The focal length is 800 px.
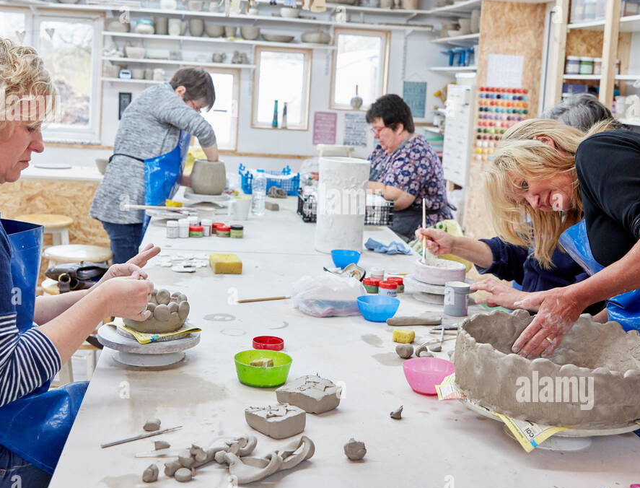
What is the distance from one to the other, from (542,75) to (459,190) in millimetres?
1480

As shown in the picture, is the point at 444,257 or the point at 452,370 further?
the point at 444,257

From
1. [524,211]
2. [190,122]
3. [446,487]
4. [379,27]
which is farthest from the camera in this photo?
[379,27]

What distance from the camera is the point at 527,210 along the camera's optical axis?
2.31 metres

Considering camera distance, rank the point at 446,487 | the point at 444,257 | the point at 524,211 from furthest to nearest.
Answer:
the point at 444,257 → the point at 524,211 → the point at 446,487

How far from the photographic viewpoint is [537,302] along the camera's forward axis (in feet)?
6.15

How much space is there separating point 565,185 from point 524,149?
15 cm

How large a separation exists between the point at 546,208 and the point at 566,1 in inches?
157

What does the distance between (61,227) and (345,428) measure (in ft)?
16.9

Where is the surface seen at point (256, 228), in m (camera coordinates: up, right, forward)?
(0.08, -0.34, 4.31)

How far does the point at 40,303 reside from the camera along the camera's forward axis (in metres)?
2.14

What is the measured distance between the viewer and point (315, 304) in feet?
8.46

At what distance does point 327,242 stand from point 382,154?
214 centimetres

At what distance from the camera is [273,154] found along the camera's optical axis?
30.6 ft

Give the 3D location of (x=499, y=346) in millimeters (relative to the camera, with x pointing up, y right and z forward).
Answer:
(-256, 447, 1976)

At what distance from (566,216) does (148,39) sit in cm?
736

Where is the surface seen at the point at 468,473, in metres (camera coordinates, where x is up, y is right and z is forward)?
(-0.43, 0.28, 1.51)

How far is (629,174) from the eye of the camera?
1.78m

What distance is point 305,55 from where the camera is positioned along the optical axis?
927 centimetres

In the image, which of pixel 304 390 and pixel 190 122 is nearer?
pixel 304 390

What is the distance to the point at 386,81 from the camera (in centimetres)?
929

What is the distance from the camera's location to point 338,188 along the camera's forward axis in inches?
136

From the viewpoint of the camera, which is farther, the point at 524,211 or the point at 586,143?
the point at 524,211
